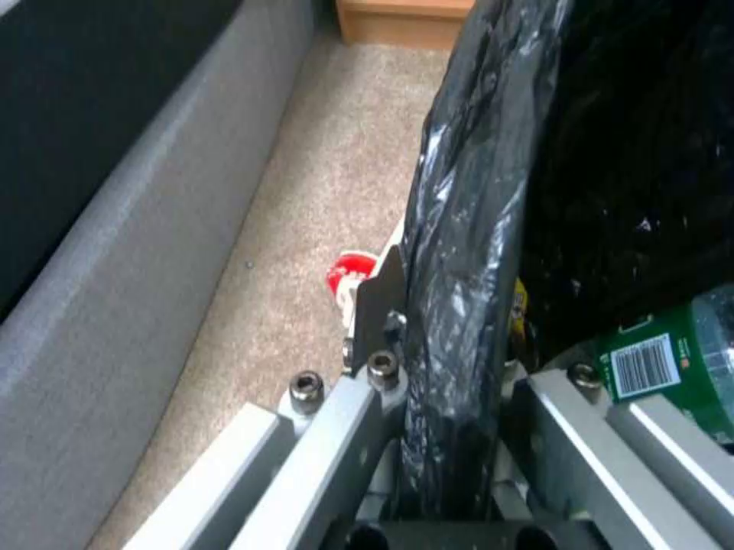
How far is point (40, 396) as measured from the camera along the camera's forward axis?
317mm

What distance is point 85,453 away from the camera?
1.188 feet

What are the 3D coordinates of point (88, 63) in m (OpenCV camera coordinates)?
(-0.258, -0.150, 0.344)

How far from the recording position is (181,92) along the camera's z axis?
0.442 meters

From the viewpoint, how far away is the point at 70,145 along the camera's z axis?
0.342m

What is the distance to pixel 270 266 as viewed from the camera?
526mm

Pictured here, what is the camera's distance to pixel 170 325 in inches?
17.40

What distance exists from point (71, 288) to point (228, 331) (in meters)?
0.184

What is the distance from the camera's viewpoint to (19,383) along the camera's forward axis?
0.992 feet

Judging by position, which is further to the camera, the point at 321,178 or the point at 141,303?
the point at 321,178

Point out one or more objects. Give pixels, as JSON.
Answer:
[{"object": "red-white packet", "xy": [349, 271]}]

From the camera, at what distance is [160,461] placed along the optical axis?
0.422 m

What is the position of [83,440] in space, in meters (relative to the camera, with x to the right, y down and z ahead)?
(-0.273, 0.118, 0.358)

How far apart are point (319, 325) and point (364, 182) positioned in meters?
0.186

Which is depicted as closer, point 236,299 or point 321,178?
point 236,299

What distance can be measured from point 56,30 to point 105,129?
7.1 centimetres

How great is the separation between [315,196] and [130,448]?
1.111 feet

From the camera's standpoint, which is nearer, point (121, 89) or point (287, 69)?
point (121, 89)
